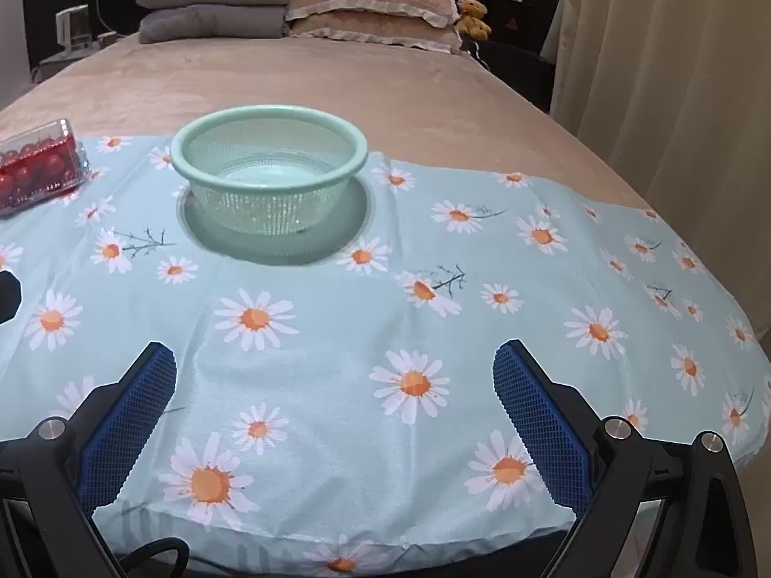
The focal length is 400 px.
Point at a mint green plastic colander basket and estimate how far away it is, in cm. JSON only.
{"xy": [267, 170], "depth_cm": 50.5}
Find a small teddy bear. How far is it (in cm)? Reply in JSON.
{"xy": [471, 11], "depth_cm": 159.1}
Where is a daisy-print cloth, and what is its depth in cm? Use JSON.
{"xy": [335, 432], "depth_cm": 24.3}
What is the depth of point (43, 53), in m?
1.708
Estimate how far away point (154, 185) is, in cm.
45.6
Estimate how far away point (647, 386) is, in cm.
24.8
